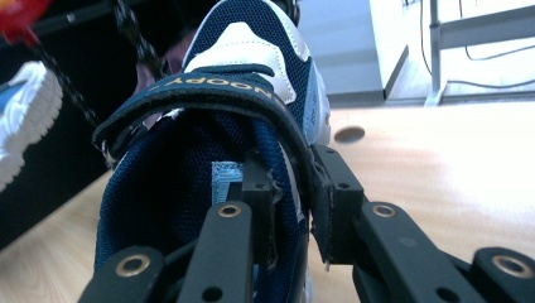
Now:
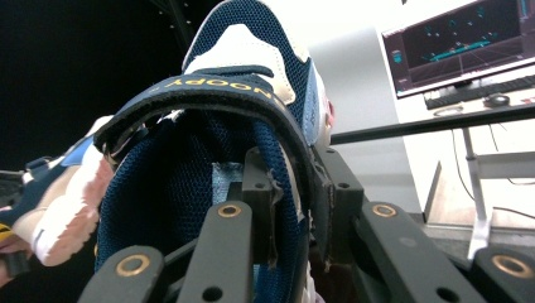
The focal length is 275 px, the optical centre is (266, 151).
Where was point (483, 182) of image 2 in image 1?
[443, 53]
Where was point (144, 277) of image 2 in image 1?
on the gripper
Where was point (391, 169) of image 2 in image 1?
[356, 45]
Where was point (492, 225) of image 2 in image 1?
[443, 95]
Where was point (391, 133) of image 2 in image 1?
out of view
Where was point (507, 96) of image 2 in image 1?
out of view
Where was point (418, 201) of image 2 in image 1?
[380, 79]
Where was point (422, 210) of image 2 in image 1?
[383, 87]
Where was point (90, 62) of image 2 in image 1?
out of view
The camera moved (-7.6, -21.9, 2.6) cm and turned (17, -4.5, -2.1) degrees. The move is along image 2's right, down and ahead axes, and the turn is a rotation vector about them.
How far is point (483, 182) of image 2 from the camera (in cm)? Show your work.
Match in image 1: (443, 53)
Lens distortion: small
Corrected for the turn = (443, 53) rotated by (-17, 4.5, 2.1) degrees = (466, 142)
Disparity in y = 142 - 182 = -40 px
Pixels from centre = 142 - 151 = -9 px
Depth = (focal length * move down - pixels from centre * move ahead) / disparity = (275 * (-21.9) - (-9) * 2.6) / (-40) = (-6022.5 - (-23.4)) / (-40) = -5999.1 / (-40) = 150.0 cm
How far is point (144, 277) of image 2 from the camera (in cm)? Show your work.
Match in image 1: it moves with the camera, so can't triangulate
Estimated depth ~ 5.3 cm
